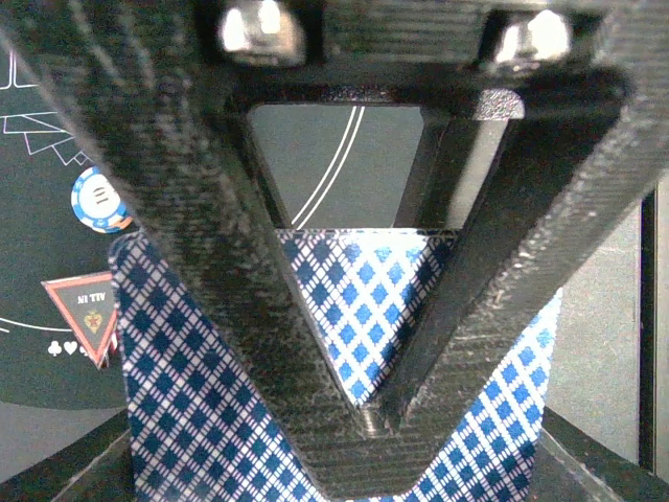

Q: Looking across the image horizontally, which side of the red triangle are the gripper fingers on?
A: right
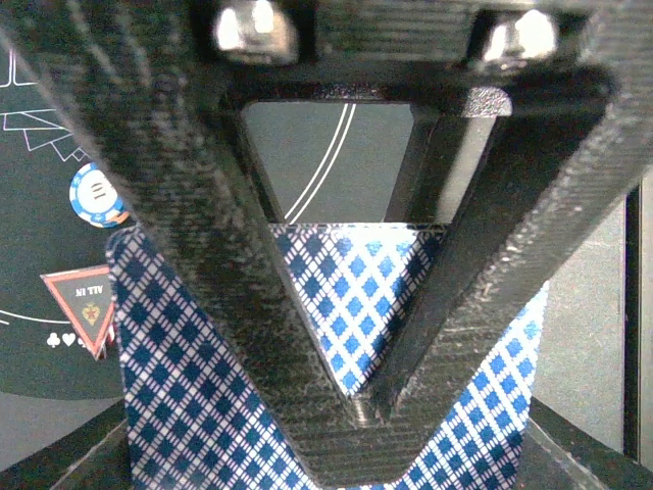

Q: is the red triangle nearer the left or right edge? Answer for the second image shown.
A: left
